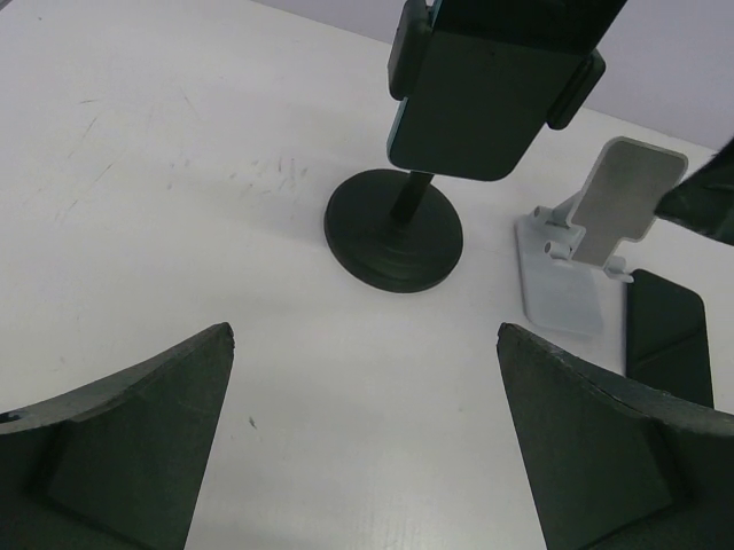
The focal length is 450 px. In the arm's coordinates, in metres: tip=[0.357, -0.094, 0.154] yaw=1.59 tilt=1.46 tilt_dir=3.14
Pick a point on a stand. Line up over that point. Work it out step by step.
Stand: at (585, 241)
Where the gripper would land: (311, 437)
Offset right in the image ≈ 0.187 m
Offset up in the image ≈ 0.140 m
Image right, in the arm's axes = (cos(yaw), sin(yaw)) = (cos(1.59), sin(1.59)) = (-0.019, 1.000)
Image up, in the arm's axes = (-sin(yaw), cos(yaw)) = (-1.000, -0.019)
Move = offset right · image right + offset up · image up = 0.187 · (-0.019, 1.000) + 0.140 · (-1.000, -0.019) = (-0.144, 0.184) m
New position = tip + move = (0.357, -0.094) + (-0.144, 0.184) = (0.213, 0.090) m
Length of the move = √((-0.144)² + 0.184²) = 0.234 m
Lined up already (within 0.02 m)? 0.234 ≥ 0.02, so no
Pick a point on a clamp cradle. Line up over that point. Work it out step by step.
Clamp cradle: at (493, 92)
Where the gripper would land: (311, 437)
Offset right in the image ≈ 0.052 m
Offset up in the image ≈ 0.112 m
Image right, in the arm's axes = (cos(yaw), sin(yaw)) = (cos(1.59), sin(1.59)) = (-0.019, 1.000)
Image up, in the arm's axes = (-sin(yaw), cos(yaw)) = (-1.000, -0.019)
Move = offset right · image right + offset up · image up = 0.052 · (-0.019, 1.000) + 0.112 · (-1.000, -0.019) = (-0.113, 0.050) m
New position = tip + move = (0.357, -0.094) + (-0.113, 0.050) = (0.244, -0.044) m
Length of the move = √((-0.113)² + 0.050²) = 0.124 m
Lined up already (within 0.02 m)? 0.124 ≥ 0.02, so no
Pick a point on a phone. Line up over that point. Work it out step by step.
Phone: at (671, 338)
Where the gripper would land: (311, 437)
Offset right in the image ≈ 0.291 m
Offset up in the image ≈ 0.095 m
Image right, in the arm's axes = (cos(yaw), sin(yaw)) = (cos(1.59), sin(1.59)) = (-0.019, 1.000)
Image up, in the arm's axes = (-sin(yaw), cos(yaw)) = (-1.000, -0.019)
Move = offset right · image right + offset up · image up = 0.291 · (-0.019, 1.000) + 0.095 · (-1.000, -0.019) = (-0.101, 0.289) m
New position = tip + move = (0.357, -0.094) + (-0.101, 0.289) = (0.256, 0.195) m
Length of the move = √((-0.101)² + 0.289²) = 0.306 m
Lined up already (within 0.02 m)? 0.306 ≥ 0.02, so no
